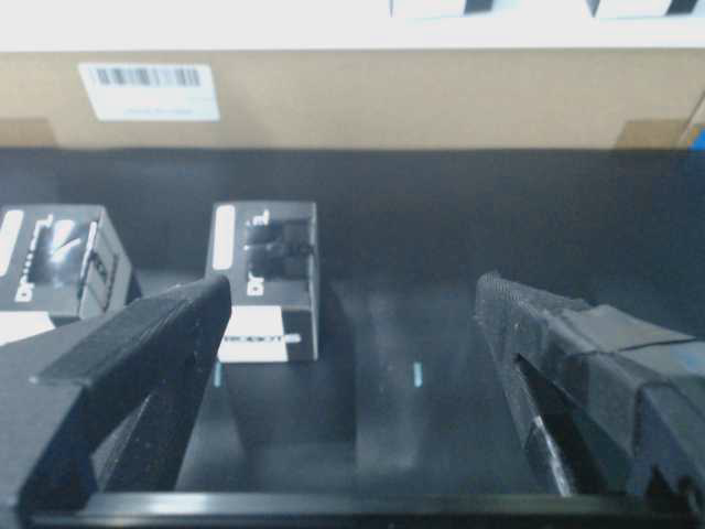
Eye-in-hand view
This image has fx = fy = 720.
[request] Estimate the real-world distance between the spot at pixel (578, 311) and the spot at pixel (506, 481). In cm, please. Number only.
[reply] 22.9
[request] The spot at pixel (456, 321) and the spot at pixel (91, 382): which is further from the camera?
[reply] spot at pixel (456, 321)
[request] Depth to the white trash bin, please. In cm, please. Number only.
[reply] Not in frame
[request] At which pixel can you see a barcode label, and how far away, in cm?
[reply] (151, 92), 39.1 cm
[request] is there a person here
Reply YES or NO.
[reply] NO
